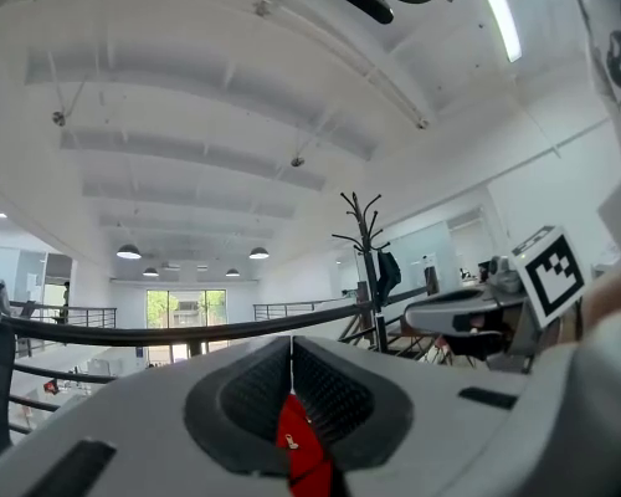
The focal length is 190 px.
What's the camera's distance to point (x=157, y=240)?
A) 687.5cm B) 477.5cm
A
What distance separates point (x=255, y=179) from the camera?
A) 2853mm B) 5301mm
B
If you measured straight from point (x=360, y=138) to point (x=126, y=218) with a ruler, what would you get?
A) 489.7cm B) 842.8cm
B
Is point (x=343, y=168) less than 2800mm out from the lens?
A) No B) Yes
A
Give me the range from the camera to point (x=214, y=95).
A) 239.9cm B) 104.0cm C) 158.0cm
A
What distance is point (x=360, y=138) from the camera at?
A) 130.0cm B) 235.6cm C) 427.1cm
C
